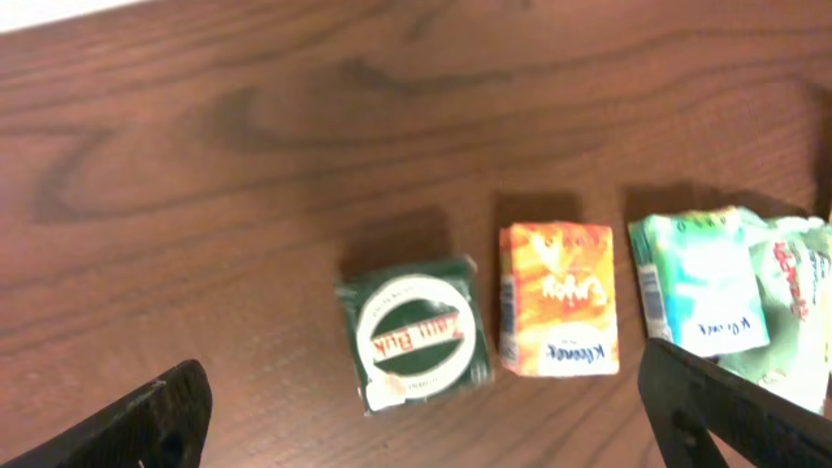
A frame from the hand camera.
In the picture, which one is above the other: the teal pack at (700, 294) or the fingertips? In the picture, the teal pack at (700, 294) is above the fingertips.
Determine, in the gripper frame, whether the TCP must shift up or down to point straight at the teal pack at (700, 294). For pointing at the teal pack at (700, 294), the required vertical shift in the gripper's own frame is down.
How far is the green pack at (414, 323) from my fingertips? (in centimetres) 10.8 cm away.
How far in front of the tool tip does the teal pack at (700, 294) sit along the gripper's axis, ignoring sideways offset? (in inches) Around 4.7 in to go.
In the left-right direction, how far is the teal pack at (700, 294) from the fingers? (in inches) 6.0 in to the right to line up with the teal pack at (700, 294).
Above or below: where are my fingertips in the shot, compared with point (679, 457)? In the shot, the fingertips are above point (679, 457).
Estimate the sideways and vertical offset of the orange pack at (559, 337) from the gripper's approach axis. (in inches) The alignment correction needed for the orange pack at (559, 337) in the tool frame is 2.9 in to the right and 2.6 in down.
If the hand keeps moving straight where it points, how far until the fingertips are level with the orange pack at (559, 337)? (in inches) Approx. 4.0 in.
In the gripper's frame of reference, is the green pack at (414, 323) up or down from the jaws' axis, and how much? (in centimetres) In gripper coordinates, the vertical correction needed to align with the green pack at (414, 323) is 5.3 cm down.
